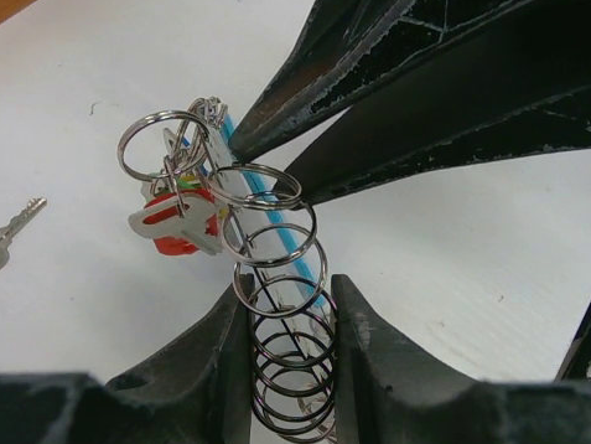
**Question:** Which is closer to where the photo was taken from, pixel (397, 290) or pixel (321, 196)?
**Answer:** pixel (321, 196)

**Question:** How far is pixel (309, 185) located from pixel (421, 380)? Round it.
**Answer:** approximately 2 in

**Question:** does pixel (309, 185) sit closer to the lens than pixel (514, 3) does
Return a boolean.
**Answer:** false

**Question:** Compute the depth of pixel (175, 294) in camera coordinates. Round it.
**Answer:** approximately 10 in

